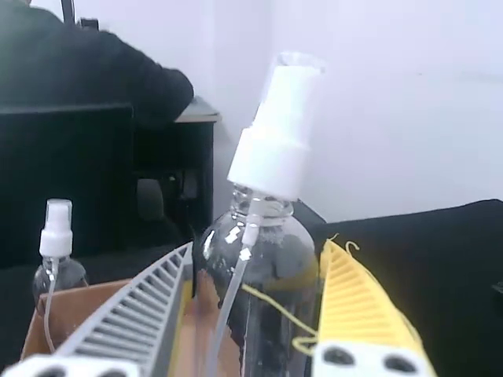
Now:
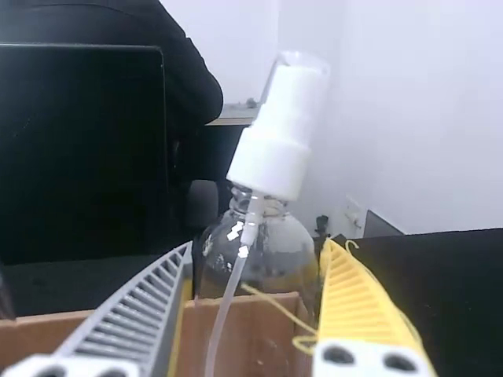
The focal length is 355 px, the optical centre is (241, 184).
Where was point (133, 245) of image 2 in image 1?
[103, 243]
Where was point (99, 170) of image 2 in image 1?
[77, 191]
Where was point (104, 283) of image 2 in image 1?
[101, 273]
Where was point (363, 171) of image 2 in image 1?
hidden
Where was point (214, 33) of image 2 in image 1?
[155, 39]
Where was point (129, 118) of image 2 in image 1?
[99, 154]
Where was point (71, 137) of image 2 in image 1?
[56, 170]
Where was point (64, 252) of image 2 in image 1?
hidden
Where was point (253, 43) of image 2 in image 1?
[191, 50]
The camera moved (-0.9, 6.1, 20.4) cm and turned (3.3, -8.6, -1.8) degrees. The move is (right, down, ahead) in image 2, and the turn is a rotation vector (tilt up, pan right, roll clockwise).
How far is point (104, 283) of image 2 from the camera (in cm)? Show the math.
In image 1: (101, 273)
Lens distortion: small
With the camera's turn undone = (101, 273) rotated by (-3.3, 8.6, 1.8) degrees = (155, 287)
Parallax in x = 155 - 104 = 51 px
Pixels from centre = 155 - 241 = -86 px
Depth = (focal length · move right - pixels from centre · move ahead) / parallax = (355 · (-0.9) - (-86) · 20.4) / 51 = (-319.5 - (-1754.4)) / 51 = 1434.9 / 51 = 28.1 cm
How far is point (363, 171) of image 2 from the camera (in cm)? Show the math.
In image 1: hidden, so can't triangulate
Depth ≈ 133.0 cm
